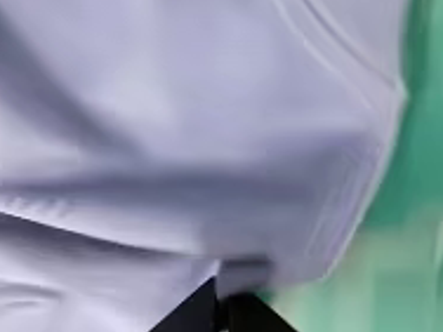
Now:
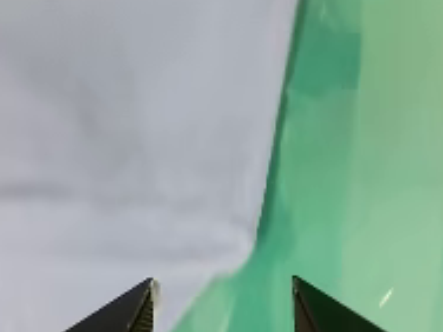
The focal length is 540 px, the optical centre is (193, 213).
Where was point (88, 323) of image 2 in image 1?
on the gripper
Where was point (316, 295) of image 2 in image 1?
on the gripper
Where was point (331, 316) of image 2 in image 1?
on the gripper
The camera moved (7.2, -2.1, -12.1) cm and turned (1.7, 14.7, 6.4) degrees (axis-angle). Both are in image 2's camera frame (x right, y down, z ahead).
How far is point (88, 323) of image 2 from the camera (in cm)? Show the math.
Match in image 1: it moves with the camera, so can't triangulate
Depth ≈ 13.0 cm
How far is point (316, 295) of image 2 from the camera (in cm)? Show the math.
Match in image 1: it moves with the camera, so can't triangulate
Depth ≈ 15.5 cm
